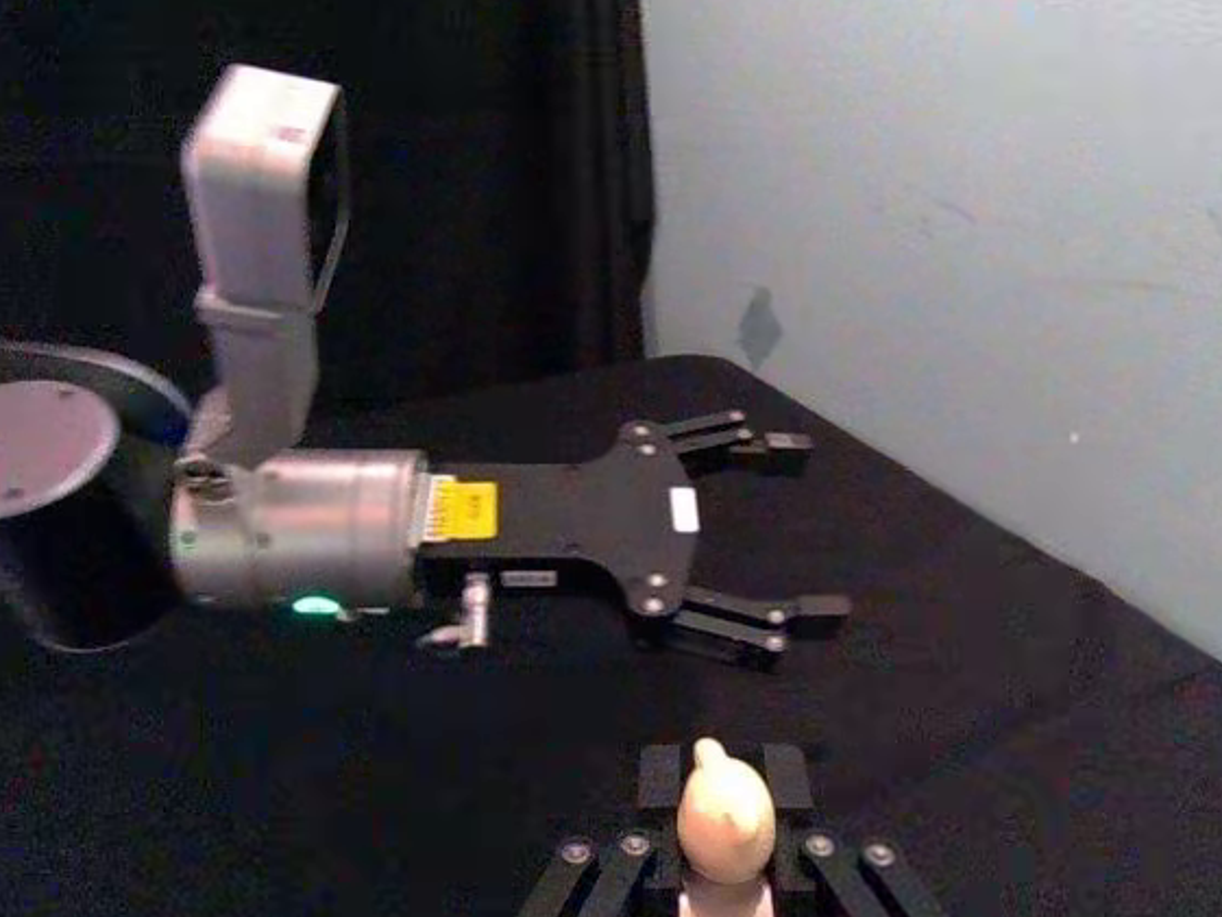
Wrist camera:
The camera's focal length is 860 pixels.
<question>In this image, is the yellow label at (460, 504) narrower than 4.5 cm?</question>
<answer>Yes.</answer>
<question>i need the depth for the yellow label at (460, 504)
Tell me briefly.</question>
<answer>The distance between the lens and the yellow label at (460, 504) is 30.0 cm.</answer>
